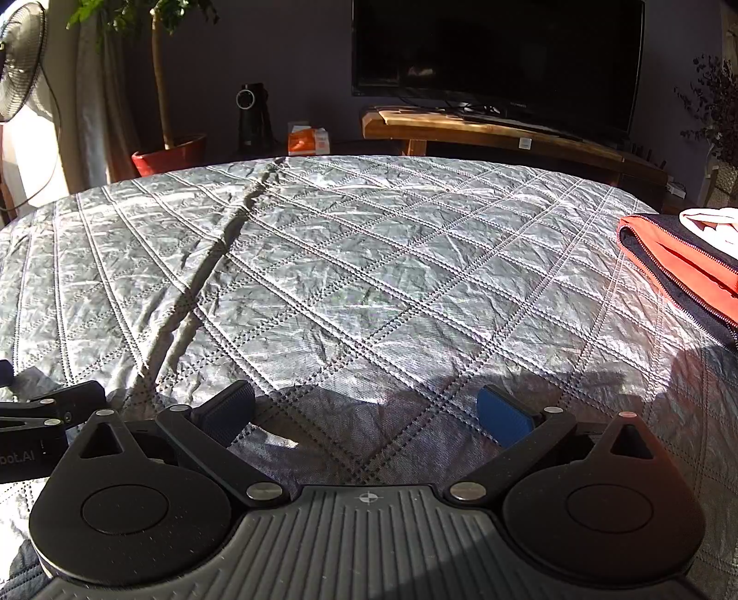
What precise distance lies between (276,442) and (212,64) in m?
1.184

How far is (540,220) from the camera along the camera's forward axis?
0.316 metres

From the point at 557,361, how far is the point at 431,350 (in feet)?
0.236

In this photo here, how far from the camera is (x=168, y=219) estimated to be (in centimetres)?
31.2

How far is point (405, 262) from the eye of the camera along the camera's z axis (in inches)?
9.52

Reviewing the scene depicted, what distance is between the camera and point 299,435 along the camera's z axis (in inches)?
5.36

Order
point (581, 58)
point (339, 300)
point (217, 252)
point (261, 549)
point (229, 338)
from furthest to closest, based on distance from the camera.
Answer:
point (581, 58) → point (217, 252) → point (339, 300) → point (229, 338) → point (261, 549)

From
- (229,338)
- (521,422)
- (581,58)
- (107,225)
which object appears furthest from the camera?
(581,58)

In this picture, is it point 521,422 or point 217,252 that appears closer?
point 521,422

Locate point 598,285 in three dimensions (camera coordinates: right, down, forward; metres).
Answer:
(0.180, -0.019, 0.226)

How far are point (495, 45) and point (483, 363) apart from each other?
3.480 ft

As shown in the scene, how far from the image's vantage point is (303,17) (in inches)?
30.42

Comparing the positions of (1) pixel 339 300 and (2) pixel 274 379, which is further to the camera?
(1) pixel 339 300

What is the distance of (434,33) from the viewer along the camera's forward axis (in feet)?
2.427

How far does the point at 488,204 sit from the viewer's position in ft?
1.110

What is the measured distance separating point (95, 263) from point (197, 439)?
28.8 cm

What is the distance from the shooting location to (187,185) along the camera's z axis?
37.6cm

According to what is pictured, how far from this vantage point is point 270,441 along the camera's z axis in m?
0.133

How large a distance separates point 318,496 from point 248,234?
0.849 ft

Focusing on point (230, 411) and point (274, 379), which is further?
point (274, 379)

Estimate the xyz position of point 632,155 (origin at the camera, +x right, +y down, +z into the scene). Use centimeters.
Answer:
(102.7, -60.1, 94.3)

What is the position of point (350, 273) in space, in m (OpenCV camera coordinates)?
(-0.012, -0.024, 0.230)

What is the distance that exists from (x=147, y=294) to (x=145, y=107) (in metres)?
1.117
